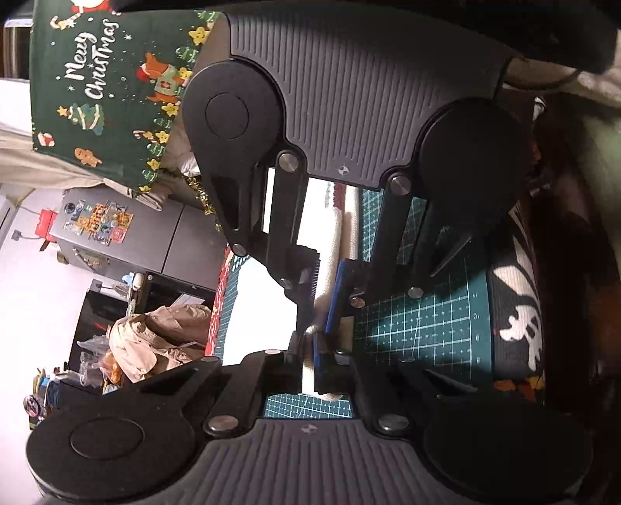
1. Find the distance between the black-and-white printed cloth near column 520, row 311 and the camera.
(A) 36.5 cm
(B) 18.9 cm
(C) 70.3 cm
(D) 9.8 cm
(D) 9.8 cm
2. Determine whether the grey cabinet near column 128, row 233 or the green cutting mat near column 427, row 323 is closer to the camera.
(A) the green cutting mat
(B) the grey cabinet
(A) the green cutting mat
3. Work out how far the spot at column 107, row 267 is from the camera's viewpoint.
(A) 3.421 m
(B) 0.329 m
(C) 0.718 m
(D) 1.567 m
(D) 1.567 m
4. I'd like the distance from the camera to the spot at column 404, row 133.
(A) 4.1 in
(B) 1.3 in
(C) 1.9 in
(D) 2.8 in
(D) 2.8 in
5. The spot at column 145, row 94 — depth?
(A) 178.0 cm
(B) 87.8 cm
(B) 87.8 cm
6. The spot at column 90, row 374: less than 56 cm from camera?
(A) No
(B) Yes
(A) No
